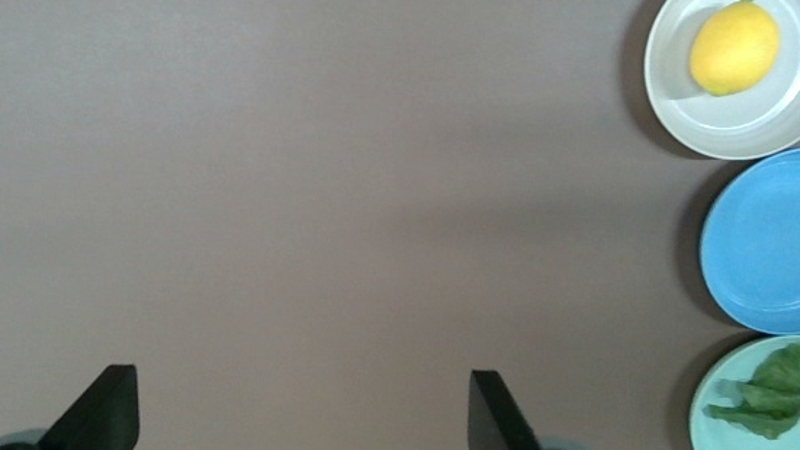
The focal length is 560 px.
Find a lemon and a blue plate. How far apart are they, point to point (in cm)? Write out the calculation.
Lemon: pixel (736, 44), depth ≈ 49.1 cm
Blue plate: pixel (749, 243), depth ≈ 58.3 cm
Difference in the image plane ≈ 20.1 cm
Depth difference = 58.3 - 49.1 = 9.2 cm
Straight-line distance = √(difference in the image plane² + depth difference²) = √(20.1² + 9.2²) = 22.1 cm
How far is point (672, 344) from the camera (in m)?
0.613
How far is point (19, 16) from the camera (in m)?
0.550
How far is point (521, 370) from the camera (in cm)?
61.9
